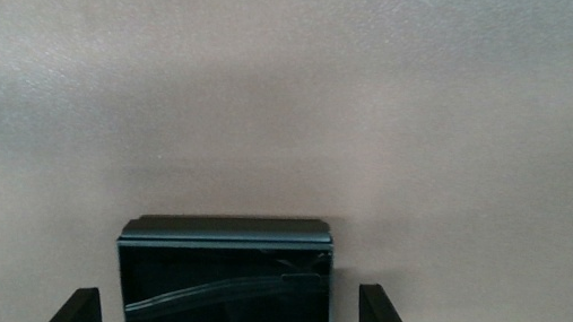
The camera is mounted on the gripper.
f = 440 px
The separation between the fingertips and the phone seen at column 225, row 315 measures 20mm.
